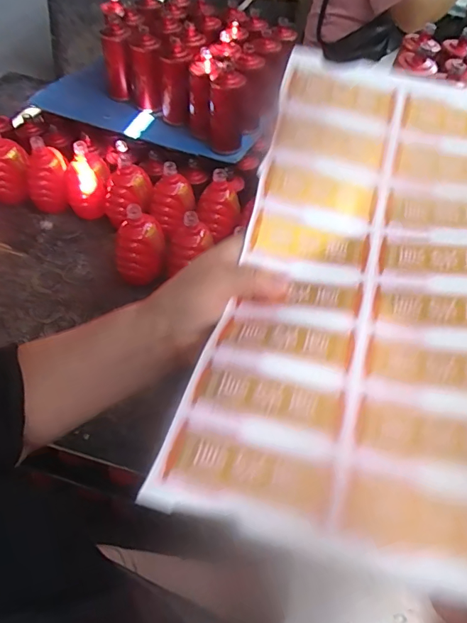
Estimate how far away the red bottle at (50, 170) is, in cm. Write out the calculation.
Edge pixels: (40, 137), (41, 211)
True span ≈ 17.4 cm
Apparent span = √((41 − 40)² + (211 − 137)²) = 74 px
Focal length ≈ 440 px
Depth = focal length × true span ÷ apparent span = 440 × 17.4 ÷ 74 = 103.5 cm
